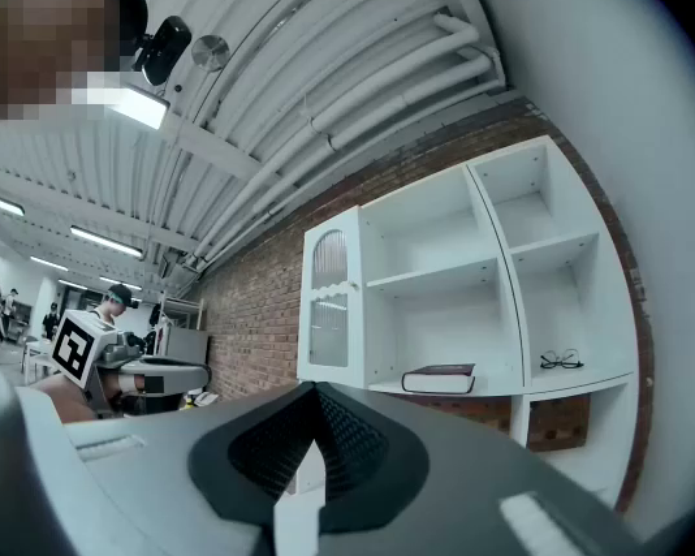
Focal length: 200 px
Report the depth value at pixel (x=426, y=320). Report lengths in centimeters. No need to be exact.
72 cm
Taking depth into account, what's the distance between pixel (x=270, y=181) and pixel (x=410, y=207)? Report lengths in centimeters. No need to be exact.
135 cm
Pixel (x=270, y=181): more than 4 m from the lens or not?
No
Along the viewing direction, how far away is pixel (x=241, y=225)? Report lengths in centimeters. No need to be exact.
180 cm
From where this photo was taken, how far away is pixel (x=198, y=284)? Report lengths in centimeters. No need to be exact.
351 cm
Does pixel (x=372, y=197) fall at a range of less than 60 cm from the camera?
No
